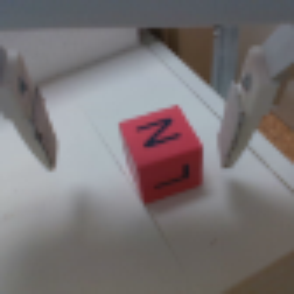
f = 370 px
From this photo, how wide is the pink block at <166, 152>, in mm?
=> 36 mm
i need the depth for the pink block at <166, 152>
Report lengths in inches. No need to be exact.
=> 7 in
